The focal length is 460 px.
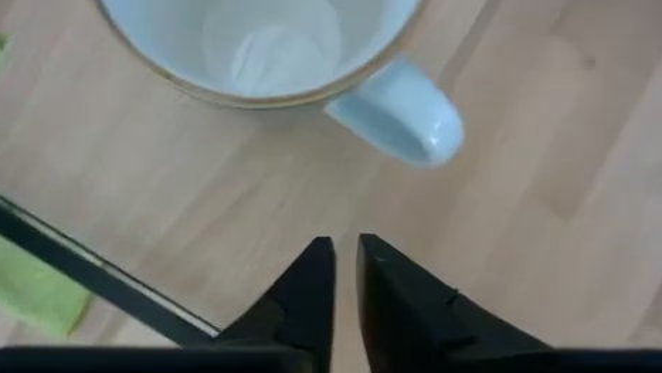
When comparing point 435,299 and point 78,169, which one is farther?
point 78,169

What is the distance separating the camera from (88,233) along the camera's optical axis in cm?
22.1

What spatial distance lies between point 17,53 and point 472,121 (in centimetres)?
33.1

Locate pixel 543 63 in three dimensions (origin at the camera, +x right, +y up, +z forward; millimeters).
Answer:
(180, 105, 403)

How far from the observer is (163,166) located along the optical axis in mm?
226

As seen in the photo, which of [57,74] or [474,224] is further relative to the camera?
[474,224]

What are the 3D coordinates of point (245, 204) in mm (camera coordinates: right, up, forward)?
(-44, -9, 232)

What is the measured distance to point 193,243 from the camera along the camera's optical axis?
0.229 m

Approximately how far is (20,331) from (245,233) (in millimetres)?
265

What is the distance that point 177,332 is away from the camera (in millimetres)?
197

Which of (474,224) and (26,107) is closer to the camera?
(26,107)

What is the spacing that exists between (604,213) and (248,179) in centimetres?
33.2

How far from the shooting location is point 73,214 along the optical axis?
0.723 feet

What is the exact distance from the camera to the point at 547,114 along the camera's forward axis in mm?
405

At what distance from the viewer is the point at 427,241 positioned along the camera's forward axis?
39.6 centimetres

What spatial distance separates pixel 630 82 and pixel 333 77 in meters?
0.397

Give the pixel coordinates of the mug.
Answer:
[260, 6]

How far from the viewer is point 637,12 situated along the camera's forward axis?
41.1cm
